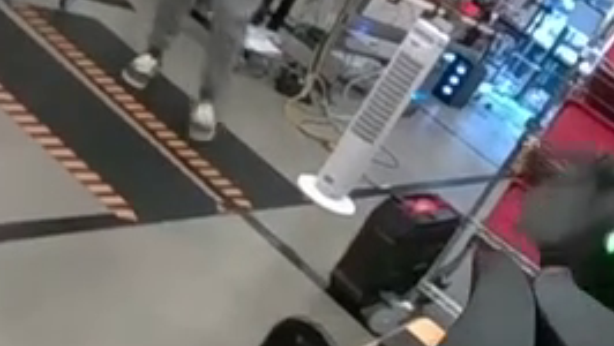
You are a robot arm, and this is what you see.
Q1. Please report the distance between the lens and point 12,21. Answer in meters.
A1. Close to 3.151 meters.

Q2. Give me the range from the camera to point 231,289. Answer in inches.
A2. Approximately 91.7 inches.

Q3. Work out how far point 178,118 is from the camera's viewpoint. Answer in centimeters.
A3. Maybe 320.5 centimeters.

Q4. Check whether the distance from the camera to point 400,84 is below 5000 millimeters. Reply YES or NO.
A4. YES.

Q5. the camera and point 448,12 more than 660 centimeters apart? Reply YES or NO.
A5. NO.

